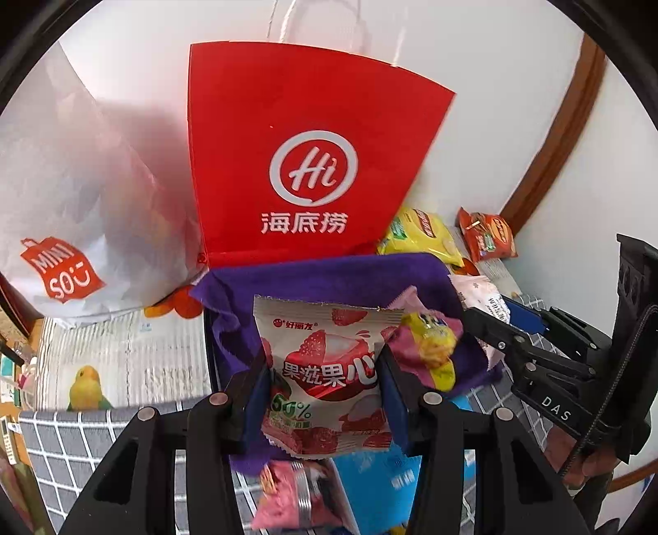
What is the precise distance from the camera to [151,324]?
246 mm

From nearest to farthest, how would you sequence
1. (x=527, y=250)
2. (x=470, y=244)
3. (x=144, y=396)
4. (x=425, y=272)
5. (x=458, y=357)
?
1. (x=144, y=396)
2. (x=458, y=357)
3. (x=425, y=272)
4. (x=470, y=244)
5. (x=527, y=250)

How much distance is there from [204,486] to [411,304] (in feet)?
1.01

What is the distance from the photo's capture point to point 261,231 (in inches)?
10.37

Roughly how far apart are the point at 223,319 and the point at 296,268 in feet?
0.36

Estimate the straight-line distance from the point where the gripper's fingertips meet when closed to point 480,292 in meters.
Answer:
0.13

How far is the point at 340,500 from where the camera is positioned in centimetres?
14.6

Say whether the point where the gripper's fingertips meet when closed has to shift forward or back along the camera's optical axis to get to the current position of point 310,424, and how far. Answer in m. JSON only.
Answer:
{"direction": "back", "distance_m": 0.039}

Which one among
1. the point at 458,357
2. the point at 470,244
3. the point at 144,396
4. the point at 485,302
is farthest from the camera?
the point at 470,244

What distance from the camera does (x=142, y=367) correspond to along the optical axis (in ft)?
0.70

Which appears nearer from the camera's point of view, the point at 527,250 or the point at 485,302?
the point at 485,302

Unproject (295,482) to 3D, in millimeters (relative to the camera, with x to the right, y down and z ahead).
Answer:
(-21, 146, 145)

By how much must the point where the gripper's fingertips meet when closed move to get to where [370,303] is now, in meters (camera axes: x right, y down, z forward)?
(0.062, -0.011, 0.197)

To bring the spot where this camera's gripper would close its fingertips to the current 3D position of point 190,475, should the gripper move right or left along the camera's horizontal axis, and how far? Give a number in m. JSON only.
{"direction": "left", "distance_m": 0.032}

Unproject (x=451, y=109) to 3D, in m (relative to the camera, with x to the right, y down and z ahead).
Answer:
(0.201, -0.278, 0.288)

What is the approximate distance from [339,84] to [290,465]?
297 millimetres

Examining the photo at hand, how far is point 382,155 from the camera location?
218 millimetres

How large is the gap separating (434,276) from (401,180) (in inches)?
6.63

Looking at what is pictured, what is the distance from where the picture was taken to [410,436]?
0.203 feet

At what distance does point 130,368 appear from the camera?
207mm

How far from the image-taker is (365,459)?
0.16m

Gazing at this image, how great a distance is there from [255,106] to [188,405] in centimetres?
26.8

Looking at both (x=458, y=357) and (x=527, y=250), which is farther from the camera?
(x=527, y=250)

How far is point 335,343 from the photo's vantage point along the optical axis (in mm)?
102

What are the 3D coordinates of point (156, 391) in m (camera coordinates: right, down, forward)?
(-0.174, 0.110, 0.204)

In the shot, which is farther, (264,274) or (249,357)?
(264,274)
